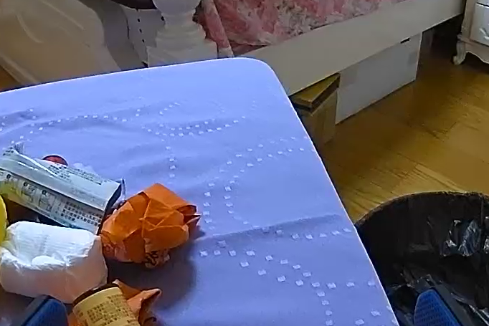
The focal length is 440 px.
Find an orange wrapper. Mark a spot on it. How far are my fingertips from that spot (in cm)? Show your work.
Where the fingertips would meet: pixel (235, 288), depth ≈ 13.1 cm
Orange wrapper: pixel (147, 226), depth ≈ 20.8 cm
Forward = object depth - fingertip depth = 20.8 - 13.1 = 7.7 cm
Right of the fingertips ≈ -4.3 cm
Down from the fingertips ≈ -1.0 cm
Total distance = sqrt(forward^2 + right^2 + down^2) = sqrt(7.7^2 + (-4.3)^2 + (-1.0)^2) = 8.9 cm
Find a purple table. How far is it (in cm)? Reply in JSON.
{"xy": [291, 266], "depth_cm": 22.9}
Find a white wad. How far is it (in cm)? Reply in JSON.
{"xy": [46, 269], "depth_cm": 19.3}
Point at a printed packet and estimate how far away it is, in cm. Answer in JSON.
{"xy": [54, 187], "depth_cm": 22.8}
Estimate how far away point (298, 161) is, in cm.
30.1
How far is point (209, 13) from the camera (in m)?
0.764
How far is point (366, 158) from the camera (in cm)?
129.5
